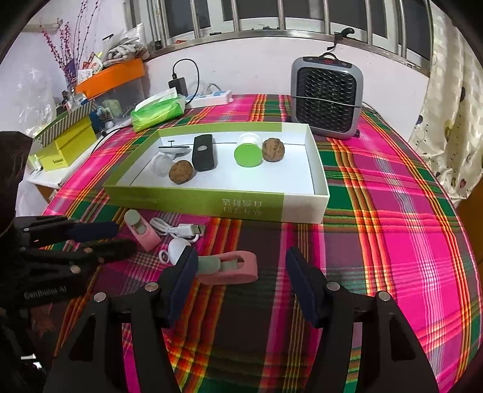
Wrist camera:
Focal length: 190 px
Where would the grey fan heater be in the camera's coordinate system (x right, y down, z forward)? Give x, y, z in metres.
(0.131, -0.157, 0.225)
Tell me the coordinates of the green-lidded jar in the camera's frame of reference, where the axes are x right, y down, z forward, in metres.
(0.010, -0.056, 0.212)
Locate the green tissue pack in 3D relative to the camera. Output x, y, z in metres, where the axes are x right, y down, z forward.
(-0.198, -0.218, 0.378)
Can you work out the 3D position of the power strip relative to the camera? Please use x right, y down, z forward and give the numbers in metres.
(-0.075, -0.275, 0.431)
